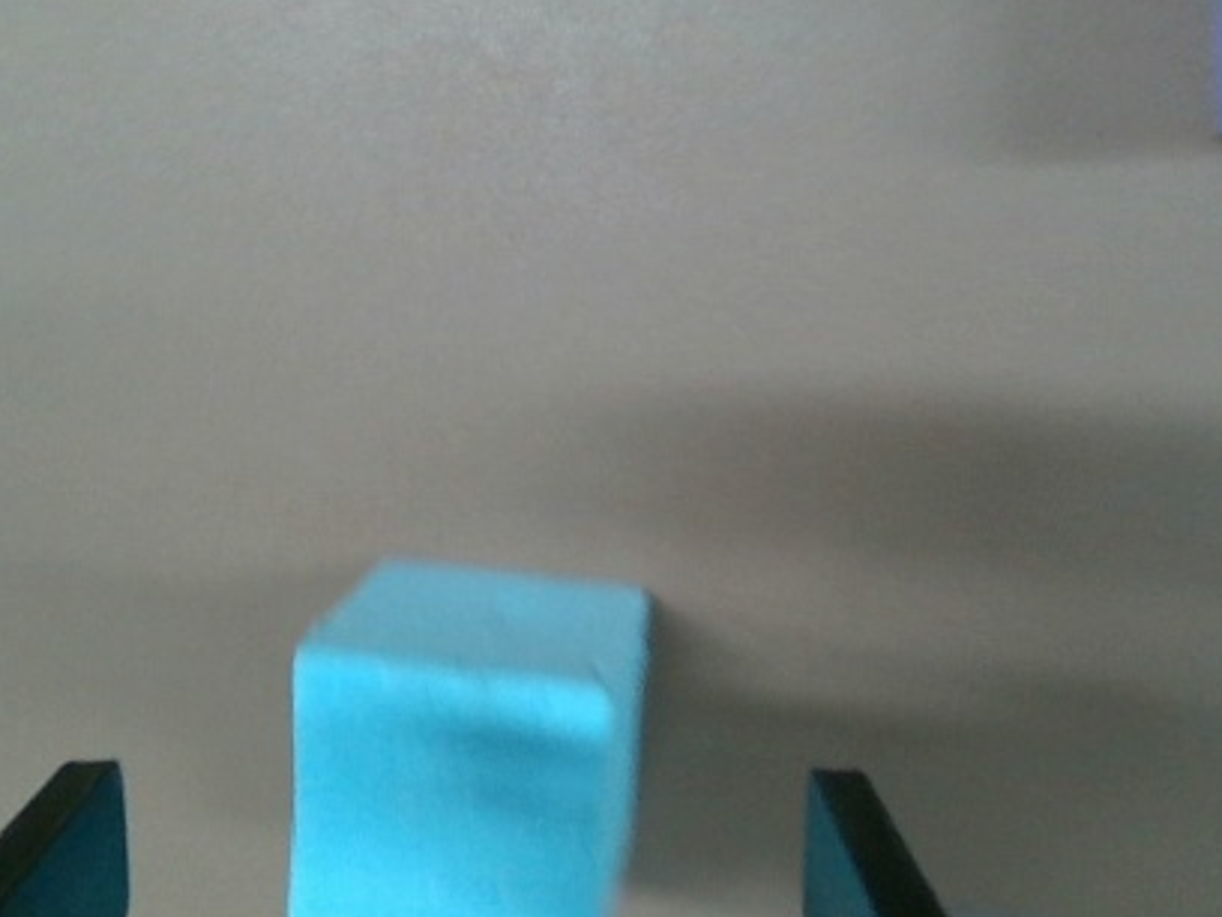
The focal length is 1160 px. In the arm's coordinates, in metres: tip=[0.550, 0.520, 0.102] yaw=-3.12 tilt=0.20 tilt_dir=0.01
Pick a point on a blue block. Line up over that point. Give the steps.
Blue block: pixel (465, 777)
Going straight down, the gripper lands at: (553, 653)
Gap right in the image ≈ -0.014 m
Gap up in the image ≈ -0.022 m
Image right, in the arm's axes = (cos(yaw), sin(yaw)) = (cos(-3.12), sin(-3.12)) = (-1.000, -0.022)
Image up, in the arm's axes = (-sin(yaw), cos(yaw)) = (0.022, -1.000)
Move = gap right × image right + gap up × image up = -0.014 × (-1.000, -0.022) + (-0.022) × (0.022, -1.000) = (0.014, 0.022) m
New position = tip + move = (0.550, 0.520) + (0.014, 0.022) = (0.564, 0.542) m
Distance to move = √(0.014² + 0.022²) = 0.026 m
Lined up before the move (within 0.02 m)? 0.026 ≥ 0.02, so no
